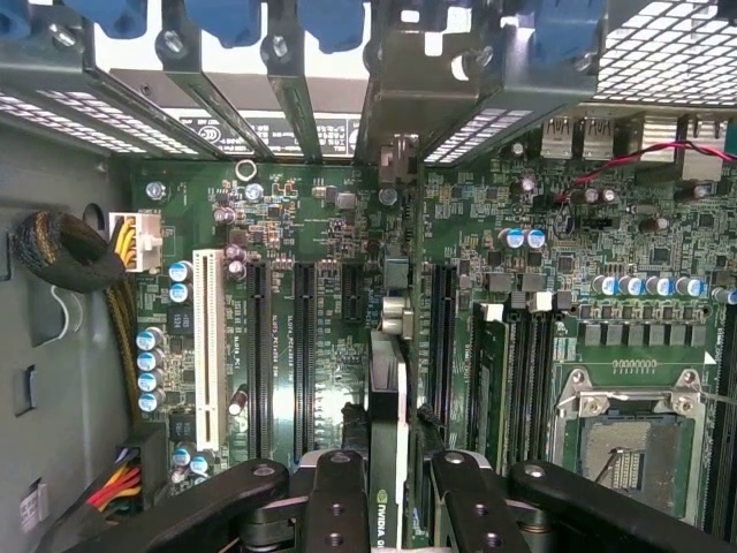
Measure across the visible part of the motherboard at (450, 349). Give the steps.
True span ≈ 27.1 cm
Edge pixels: (141, 355), (725, 345)
Apparent span = √((725 - 141)² + (355 - 345)²) = 584 px
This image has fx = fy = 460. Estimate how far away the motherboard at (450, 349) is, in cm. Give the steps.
Distance from the camera = focal length × true span / apparent span = 460 × 27.1 / 584 = 21.3 cm
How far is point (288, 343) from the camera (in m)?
0.203
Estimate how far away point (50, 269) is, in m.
0.134
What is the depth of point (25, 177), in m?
0.139
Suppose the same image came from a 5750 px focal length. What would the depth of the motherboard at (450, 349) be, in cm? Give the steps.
Distance from the camera = focal length × true span / apparent span = 5750 × 27.1 / 584 = 266.8 cm
